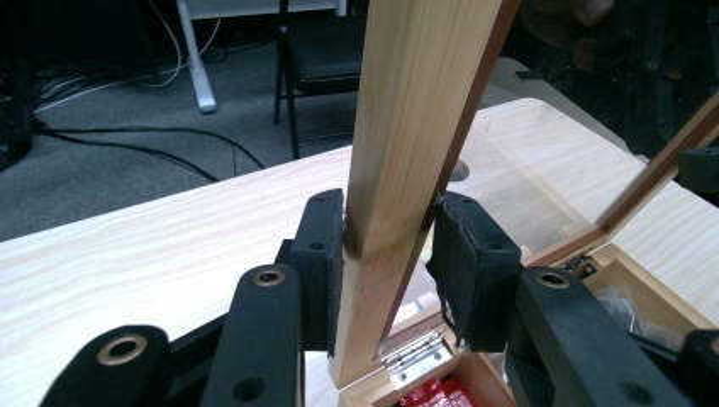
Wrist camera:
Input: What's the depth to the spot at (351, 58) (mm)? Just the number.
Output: 1097
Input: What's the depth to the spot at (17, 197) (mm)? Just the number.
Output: 1141
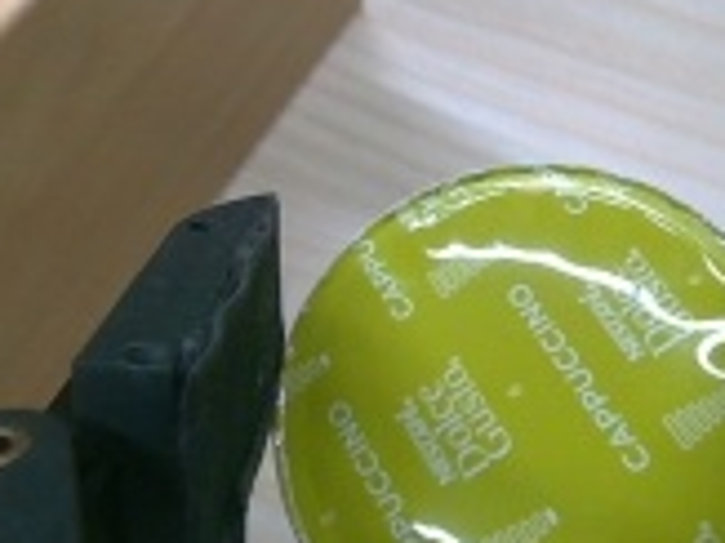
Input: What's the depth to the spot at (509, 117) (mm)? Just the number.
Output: 200
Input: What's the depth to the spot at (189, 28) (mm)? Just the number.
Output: 162
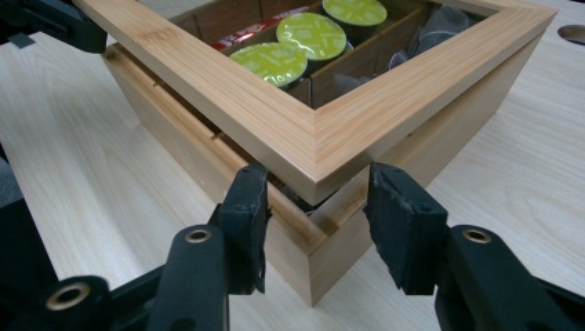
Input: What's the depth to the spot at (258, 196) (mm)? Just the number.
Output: 77
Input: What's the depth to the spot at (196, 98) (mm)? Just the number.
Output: 122
